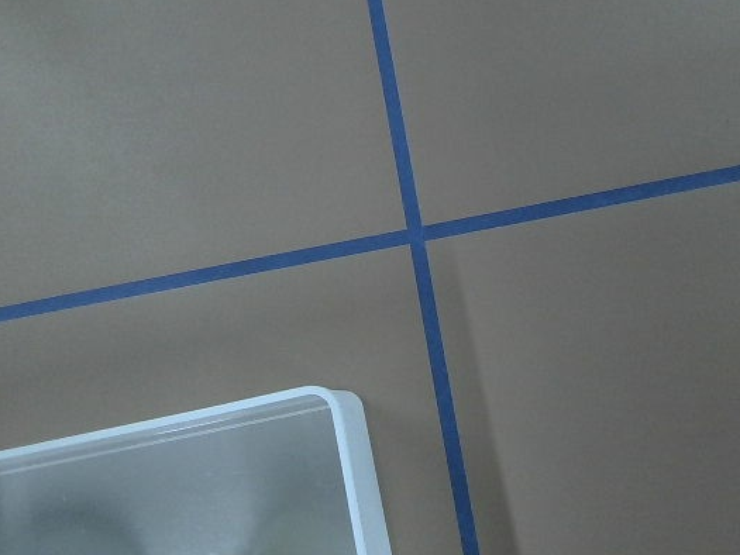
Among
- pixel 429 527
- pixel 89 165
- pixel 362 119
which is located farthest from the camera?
pixel 89 165

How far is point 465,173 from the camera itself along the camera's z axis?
0.423 metres

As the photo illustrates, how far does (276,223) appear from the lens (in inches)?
17.43

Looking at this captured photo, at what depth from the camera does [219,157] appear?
45.5 cm

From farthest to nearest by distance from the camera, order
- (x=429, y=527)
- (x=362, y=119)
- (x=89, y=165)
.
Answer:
(x=89, y=165) > (x=362, y=119) > (x=429, y=527)

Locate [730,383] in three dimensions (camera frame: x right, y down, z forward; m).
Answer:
(0.216, 0.064, 0.383)

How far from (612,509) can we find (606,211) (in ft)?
0.595

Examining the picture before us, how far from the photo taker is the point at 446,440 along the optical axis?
410 millimetres

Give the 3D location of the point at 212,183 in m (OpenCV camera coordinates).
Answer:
(-0.108, -0.064, 0.454)

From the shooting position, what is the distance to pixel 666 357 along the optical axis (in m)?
0.391

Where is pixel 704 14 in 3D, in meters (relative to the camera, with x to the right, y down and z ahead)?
(0.213, -0.168, 0.406)

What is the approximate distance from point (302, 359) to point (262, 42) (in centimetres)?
22.0

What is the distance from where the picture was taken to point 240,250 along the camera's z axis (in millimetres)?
446

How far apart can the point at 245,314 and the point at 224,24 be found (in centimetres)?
20.5

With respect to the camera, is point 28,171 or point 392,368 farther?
point 28,171

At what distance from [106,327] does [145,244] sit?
0.205 feet

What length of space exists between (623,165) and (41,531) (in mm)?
451

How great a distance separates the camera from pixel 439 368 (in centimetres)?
41.5

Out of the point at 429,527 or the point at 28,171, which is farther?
the point at 28,171

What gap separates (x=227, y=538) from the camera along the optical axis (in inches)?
16.83

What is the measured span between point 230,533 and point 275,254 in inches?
7.16

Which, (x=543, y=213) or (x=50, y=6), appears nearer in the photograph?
(x=543, y=213)

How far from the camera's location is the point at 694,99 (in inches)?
15.84
